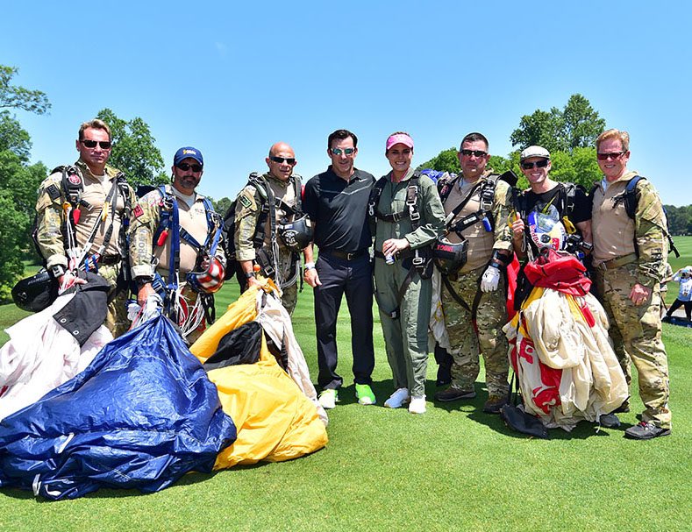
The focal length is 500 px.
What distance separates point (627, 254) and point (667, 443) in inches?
55.7

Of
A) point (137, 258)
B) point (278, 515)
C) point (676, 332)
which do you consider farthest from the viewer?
point (676, 332)

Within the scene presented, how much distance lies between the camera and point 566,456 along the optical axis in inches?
135

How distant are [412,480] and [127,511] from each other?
5.26ft

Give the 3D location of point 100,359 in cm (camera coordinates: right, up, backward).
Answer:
(-161, -62, -328)

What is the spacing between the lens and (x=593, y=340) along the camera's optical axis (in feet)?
12.6

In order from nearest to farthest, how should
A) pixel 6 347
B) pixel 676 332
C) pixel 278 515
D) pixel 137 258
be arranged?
pixel 278 515 < pixel 6 347 < pixel 137 258 < pixel 676 332

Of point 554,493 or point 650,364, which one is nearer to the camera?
point 554,493

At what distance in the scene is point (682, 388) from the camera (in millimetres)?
5078

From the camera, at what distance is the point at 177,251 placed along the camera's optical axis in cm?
420

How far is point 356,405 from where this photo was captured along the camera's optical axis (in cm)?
452

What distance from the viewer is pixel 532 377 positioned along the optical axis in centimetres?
395

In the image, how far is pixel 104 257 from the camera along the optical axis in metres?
4.12

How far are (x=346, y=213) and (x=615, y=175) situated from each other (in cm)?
225

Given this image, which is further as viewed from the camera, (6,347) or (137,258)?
(137,258)

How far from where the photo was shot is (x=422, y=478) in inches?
120

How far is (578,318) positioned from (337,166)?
244cm

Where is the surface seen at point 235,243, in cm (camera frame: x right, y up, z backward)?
(-98, 20, -444)

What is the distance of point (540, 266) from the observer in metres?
3.97

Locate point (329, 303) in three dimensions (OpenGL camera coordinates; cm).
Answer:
(-16, -36, -473)

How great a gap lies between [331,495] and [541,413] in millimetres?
1964

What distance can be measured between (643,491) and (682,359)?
4.50 m
